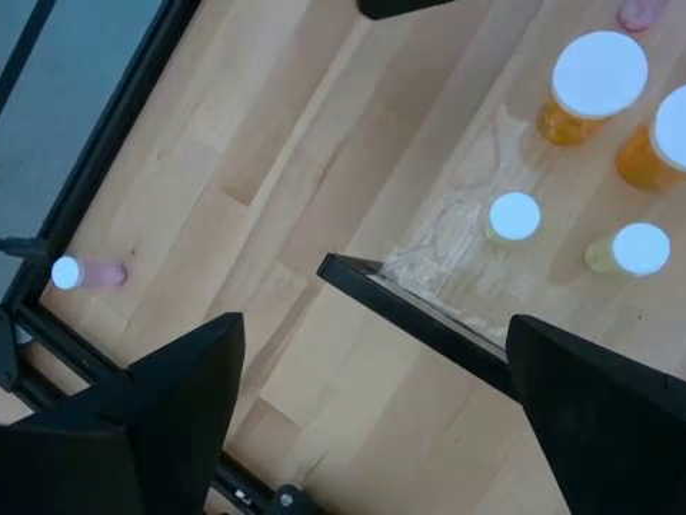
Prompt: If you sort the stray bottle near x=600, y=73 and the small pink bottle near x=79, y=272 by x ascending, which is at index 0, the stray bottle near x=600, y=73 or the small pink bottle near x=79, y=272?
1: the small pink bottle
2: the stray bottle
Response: 1

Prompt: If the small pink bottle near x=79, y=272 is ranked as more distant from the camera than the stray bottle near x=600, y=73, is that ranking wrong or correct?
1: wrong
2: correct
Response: 2

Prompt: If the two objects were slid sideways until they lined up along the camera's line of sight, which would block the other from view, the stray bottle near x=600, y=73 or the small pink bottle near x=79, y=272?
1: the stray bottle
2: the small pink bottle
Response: 1

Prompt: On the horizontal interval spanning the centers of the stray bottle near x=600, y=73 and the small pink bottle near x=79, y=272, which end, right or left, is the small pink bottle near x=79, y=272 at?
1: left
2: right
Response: 1

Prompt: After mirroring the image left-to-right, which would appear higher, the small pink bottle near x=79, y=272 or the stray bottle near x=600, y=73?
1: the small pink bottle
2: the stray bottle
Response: 2

